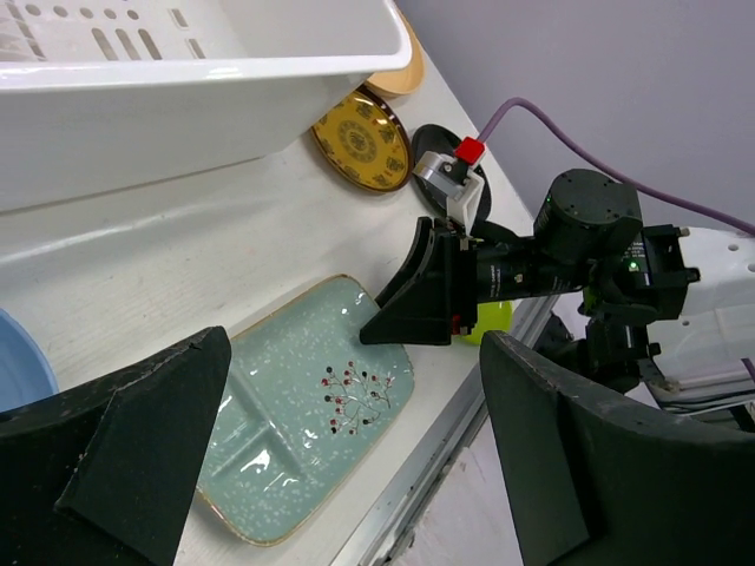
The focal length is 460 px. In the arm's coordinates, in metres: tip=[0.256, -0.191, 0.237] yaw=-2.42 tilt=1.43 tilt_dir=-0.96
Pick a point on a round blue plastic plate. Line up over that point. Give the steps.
Round blue plastic plate: pixel (27, 377)
Going straight down, the gripper lands at: (155, 440)
Offset right in the image ≈ -0.079 m
Offset up in the image ≈ 0.022 m
Image right, in the arm's axes = (cos(yaw), sin(yaw)) = (cos(-2.42), sin(-2.42)) = (-0.751, -0.661)
Image up, in the arm's axes = (-sin(yaw), cos(yaw)) = (0.661, -0.751)
Move = offset right * image right + offset up * image up = -0.079 * (-0.751, -0.661) + 0.022 * (0.661, -0.751) = (0.074, 0.036) m
Goal = tip + move = (0.256, -0.191) + (0.074, 0.036) = (0.330, -0.155) m
Length of the move = sqrt(0.074^2 + 0.036^2) = 0.082 m
Already lined up (within 0.02 m)? 0.082 >= 0.02, so no
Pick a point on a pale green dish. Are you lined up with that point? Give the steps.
Pale green dish: pixel (297, 421)
Going straight down, the gripper lands at: (155, 440)
Offset right in the image ≈ 0.103 m
Offset up in the image ≈ 0.028 m
Image right, in the arm's axes = (cos(yaw), sin(yaw)) = (cos(-2.42), sin(-2.42)) = (-0.751, -0.661)
Image up, in the arm's axes = (-sin(yaw), cos(yaw)) = (0.661, -0.751)
Move = offset right * image right + offset up * image up = 0.103 * (-0.751, -0.661) + 0.028 * (0.661, -0.751) = (-0.059, -0.089) m
Goal = tip + move = (0.256, -0.191) + (-0.059, -0.089) = (0.197, -0.280) m
Length of the move = sqrt((-0.059)^2 + (-0.089)^2) = 0.107 m
Lined up (within 0.02 m)? 0.107 >= 0.02, so no
